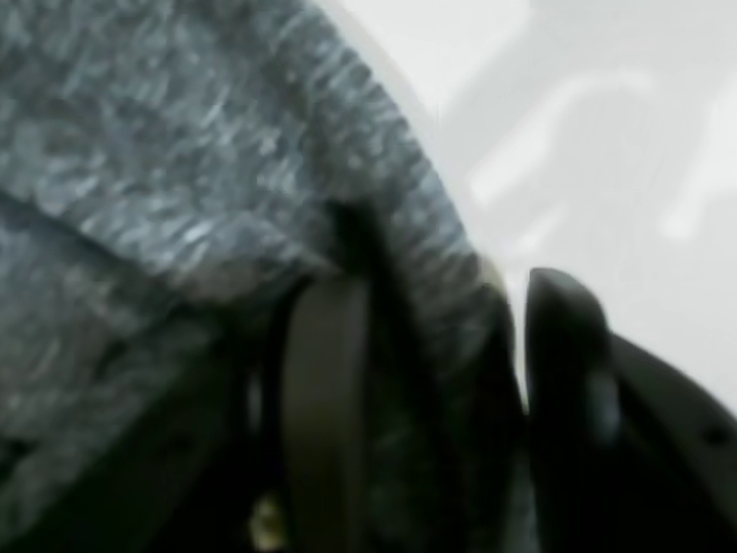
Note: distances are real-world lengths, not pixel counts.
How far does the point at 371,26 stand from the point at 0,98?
0.163 ft

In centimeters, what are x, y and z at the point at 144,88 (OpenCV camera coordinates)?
(-2.8, -2.4, 10.5)

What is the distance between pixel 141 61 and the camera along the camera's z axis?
0.344 feet

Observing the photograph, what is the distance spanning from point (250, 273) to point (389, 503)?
0.036 m

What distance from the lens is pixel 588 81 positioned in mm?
113

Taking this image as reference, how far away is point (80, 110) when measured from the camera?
10.5 centimetres

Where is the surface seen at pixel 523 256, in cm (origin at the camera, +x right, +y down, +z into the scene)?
(2.4, -0.3, 11.8)

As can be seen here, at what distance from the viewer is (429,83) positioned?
116mm

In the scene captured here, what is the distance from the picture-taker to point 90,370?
0.110 m

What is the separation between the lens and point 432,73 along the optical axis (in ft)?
0.379

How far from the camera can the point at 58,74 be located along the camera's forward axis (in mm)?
105

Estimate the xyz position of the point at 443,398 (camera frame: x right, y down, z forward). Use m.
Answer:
(0.010, 0.016, 0.102)

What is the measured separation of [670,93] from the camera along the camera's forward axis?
4.43 inches

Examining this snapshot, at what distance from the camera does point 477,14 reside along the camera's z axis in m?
0.114
